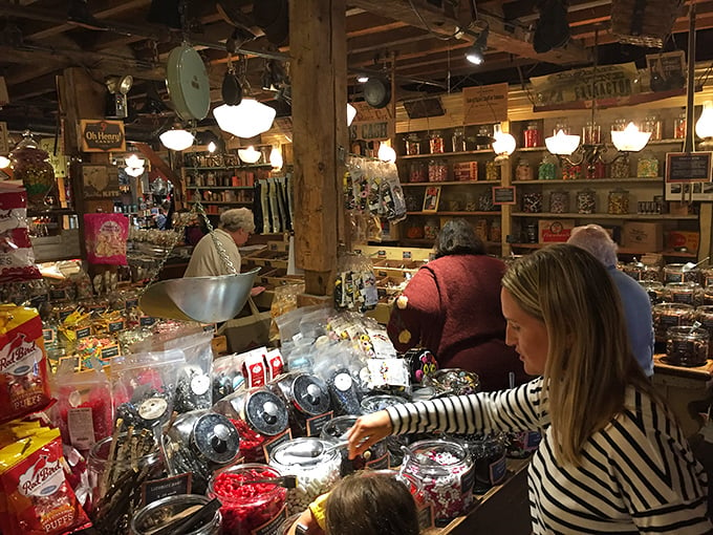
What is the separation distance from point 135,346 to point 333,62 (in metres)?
1.57

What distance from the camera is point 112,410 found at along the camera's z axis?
1.84 m

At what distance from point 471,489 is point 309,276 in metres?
1.46

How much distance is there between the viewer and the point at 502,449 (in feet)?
6.53

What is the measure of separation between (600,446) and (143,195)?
46.6 ft

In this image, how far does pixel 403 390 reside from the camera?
2230mm

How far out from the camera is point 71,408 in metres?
1.80

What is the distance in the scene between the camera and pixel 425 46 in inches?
226

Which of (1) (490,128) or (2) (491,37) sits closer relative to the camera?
(2) (491,37)

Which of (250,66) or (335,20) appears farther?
(250,66)

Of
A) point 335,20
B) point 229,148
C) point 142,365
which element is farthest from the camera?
point 229,148

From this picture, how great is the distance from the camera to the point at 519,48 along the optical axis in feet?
15.9

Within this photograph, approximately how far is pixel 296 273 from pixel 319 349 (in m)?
0.89

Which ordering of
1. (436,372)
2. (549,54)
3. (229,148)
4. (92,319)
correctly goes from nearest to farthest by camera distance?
(436,372) < (92,319) < (549,54) < (229,148)

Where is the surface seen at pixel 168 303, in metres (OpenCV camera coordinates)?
(-0.57, 0.11, 1.84)

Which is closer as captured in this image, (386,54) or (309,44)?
(309,44)

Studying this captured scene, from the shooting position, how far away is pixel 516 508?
197 centimetres

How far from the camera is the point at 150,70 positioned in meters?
5.49

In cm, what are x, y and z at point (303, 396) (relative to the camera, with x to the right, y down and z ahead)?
(-18, 43, 201)

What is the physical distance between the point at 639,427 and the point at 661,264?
5143 mm

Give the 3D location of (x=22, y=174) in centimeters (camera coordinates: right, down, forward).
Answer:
(-179, -50, 324)

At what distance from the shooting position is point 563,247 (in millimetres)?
1257

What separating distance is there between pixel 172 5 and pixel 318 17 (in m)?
1.30
